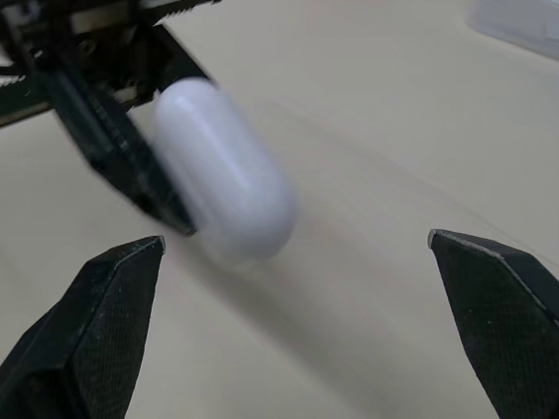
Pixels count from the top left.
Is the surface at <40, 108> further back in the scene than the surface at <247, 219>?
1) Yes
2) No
1) Yes
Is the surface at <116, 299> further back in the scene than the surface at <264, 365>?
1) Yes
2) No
2) No
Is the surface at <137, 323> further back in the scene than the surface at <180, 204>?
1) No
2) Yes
1) No
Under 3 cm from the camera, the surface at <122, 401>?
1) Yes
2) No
2) No
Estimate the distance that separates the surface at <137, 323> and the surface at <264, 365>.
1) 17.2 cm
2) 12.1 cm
2) 12.1 cm
